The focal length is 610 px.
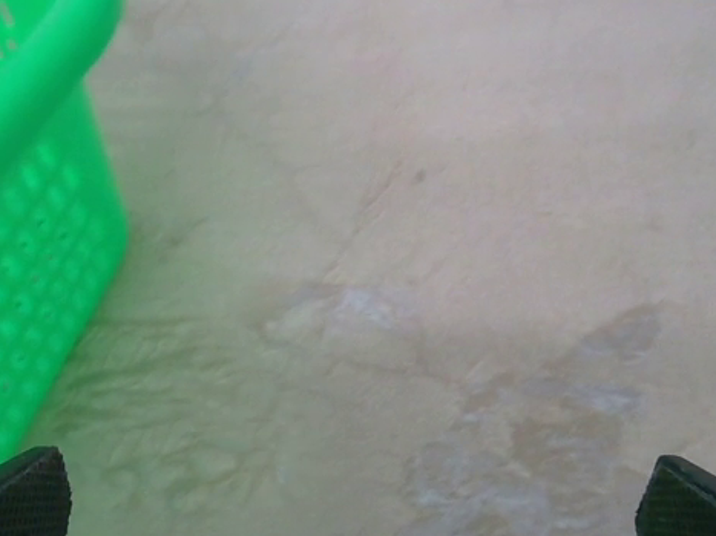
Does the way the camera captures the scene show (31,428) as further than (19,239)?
Yes

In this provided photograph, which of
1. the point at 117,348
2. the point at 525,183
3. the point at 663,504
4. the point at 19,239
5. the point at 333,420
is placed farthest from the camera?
the point at 525,183

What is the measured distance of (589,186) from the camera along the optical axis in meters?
0.21

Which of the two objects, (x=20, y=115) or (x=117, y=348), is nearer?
(x=20, y=115)

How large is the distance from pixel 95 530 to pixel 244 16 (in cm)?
23.2

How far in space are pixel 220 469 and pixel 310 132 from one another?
13.3 cm

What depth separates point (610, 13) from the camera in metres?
0.27

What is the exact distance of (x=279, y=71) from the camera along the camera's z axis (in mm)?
264

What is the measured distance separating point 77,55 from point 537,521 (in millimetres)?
152

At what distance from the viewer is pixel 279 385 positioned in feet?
0.59

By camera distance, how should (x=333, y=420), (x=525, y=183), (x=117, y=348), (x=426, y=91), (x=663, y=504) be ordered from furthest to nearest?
(x=426, y=91) > (x=525, y=183) > (x=117, y=348) > (x=333, y=420) > (x=663, y=504)

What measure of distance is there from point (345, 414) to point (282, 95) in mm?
143

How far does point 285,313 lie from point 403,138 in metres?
0.09

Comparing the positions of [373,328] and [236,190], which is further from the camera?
[236,190]

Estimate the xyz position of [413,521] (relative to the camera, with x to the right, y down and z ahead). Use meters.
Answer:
(0.014, 0.066, 0.155)

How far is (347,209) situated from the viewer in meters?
0.22

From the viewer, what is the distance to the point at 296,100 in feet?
0.82

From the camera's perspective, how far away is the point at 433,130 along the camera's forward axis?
23.4cm

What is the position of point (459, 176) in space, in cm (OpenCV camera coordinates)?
(3.6, -3.3, 22.0)

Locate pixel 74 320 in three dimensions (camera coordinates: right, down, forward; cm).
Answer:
(-8.7, 1.6, 18.2)

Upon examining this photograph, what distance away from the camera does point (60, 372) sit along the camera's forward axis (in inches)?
7.43

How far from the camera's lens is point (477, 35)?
264mm

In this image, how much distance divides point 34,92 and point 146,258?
0.335 feet
